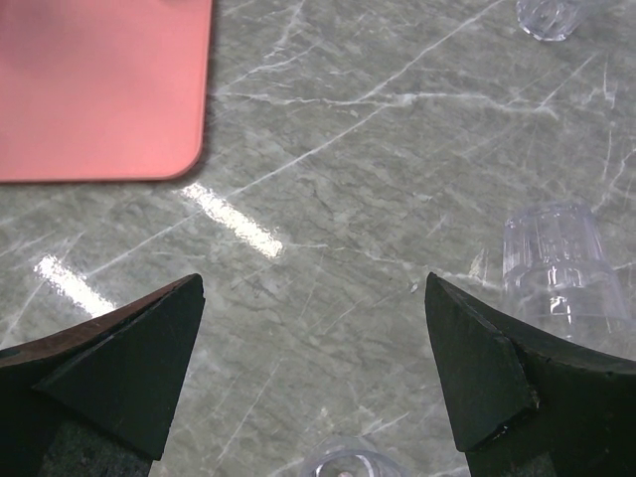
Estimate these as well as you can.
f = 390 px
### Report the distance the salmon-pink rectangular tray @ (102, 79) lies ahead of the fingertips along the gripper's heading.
27.8cm

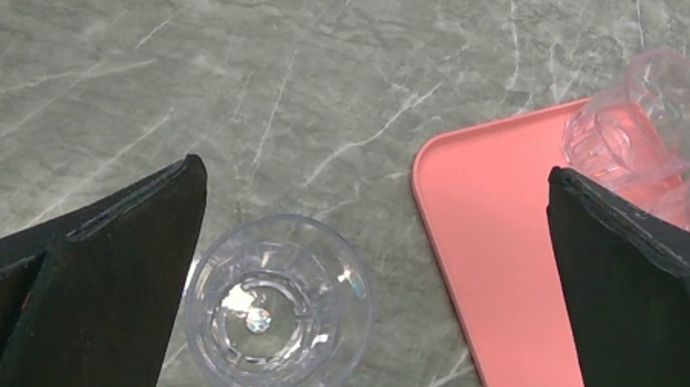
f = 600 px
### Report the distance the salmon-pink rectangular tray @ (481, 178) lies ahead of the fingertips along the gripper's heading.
15.0cm

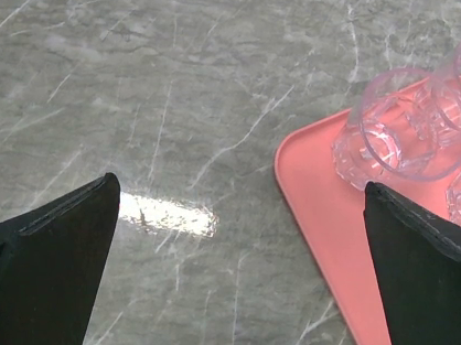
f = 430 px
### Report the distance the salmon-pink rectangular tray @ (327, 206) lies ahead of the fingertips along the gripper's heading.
10.8cm

